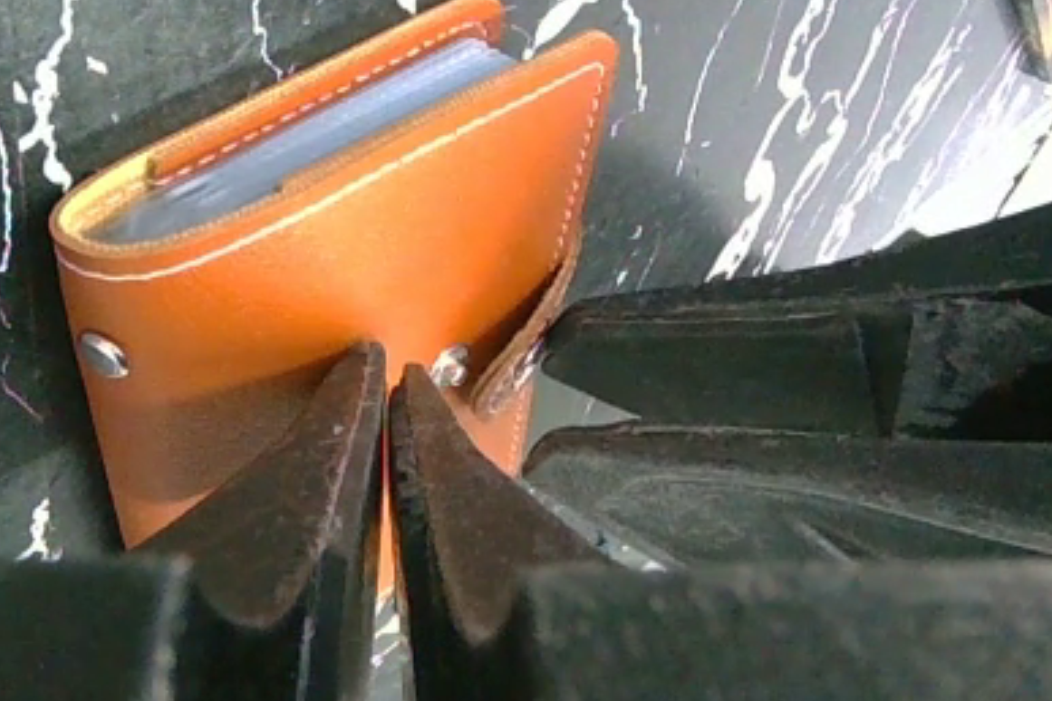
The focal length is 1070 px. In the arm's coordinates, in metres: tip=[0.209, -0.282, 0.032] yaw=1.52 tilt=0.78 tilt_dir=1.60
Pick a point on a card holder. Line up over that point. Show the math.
Card holder: at (428, 240)
Where the gripper would land: (295, 304)
Gap right in the picture ≈ 0.009 m
Gap up in the picture ≈ 0.021 m
Picture right, in the arm's axes = (cos(yaw), sin(yaw)) = (cos(1.52), sin(1.52)) = (0.051, 0.999)
Picture up, in the arm's axes = (-sin(yaw), cos(yaw)) = (-0.999, 0.051)
Move = gap right × picture right + gap up × picture up = 0.009 × (0.051, 0.999) + 0.021 × (-0.999, 0.051) = (-0.021, 0.010) m
Goal = tip + move = (0.209, -0.282) + (-0.021, 0.010) = (0.188, -0.272) m
Distance to move = √((-0.021)² + 0.010²) = 0.023 m
Lined up before the move (within 0.02 m)? 0.023 ≥ 0.02, so no
